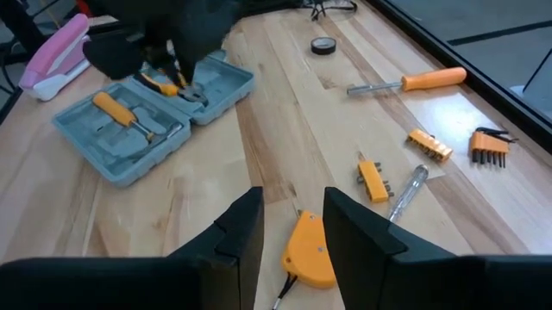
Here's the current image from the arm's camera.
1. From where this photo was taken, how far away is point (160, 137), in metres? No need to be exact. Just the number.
0.37
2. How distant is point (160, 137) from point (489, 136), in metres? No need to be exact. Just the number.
0.41
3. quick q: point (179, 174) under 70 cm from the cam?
Yes.
